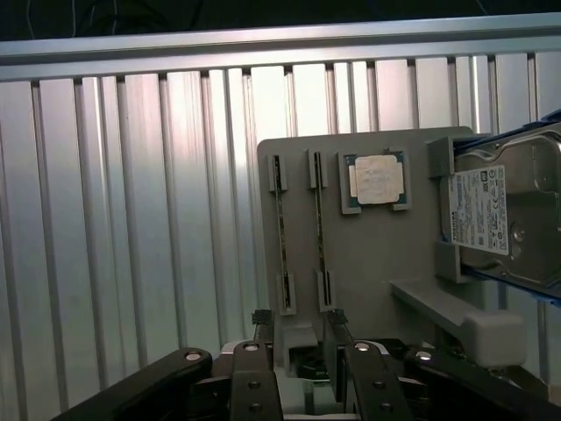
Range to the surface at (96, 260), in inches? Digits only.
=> 12.9
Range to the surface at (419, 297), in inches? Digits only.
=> 10.8
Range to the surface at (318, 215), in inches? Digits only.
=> 12.6
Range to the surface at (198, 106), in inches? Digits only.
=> 12.9
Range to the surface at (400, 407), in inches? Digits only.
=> 3.0
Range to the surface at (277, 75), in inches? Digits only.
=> 13.0
